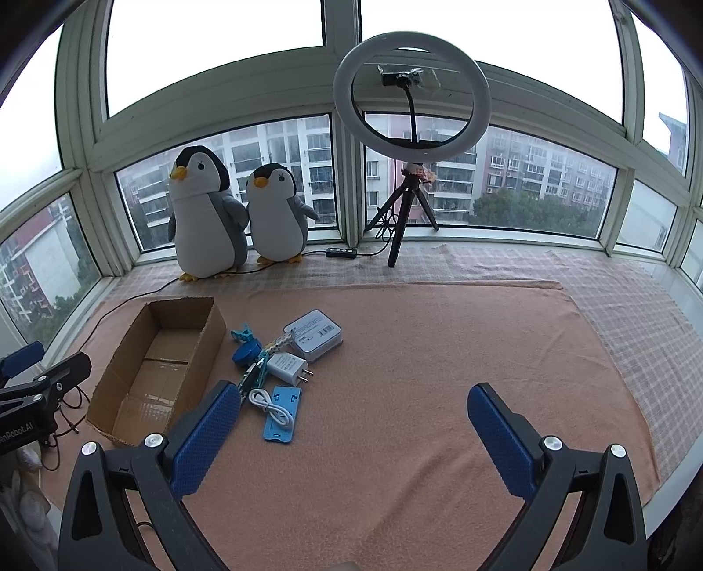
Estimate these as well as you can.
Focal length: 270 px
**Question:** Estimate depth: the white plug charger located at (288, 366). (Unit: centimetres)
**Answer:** 34.8 cm

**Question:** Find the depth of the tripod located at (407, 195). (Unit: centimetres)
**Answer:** 50.7 cm

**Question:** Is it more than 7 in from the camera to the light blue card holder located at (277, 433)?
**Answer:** yes

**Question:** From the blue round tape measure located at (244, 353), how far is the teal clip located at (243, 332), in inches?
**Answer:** 1.9 in

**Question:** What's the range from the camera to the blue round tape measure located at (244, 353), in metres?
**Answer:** 0.361 m

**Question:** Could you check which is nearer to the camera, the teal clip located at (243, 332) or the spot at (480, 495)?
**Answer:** the spot at (480, 495)

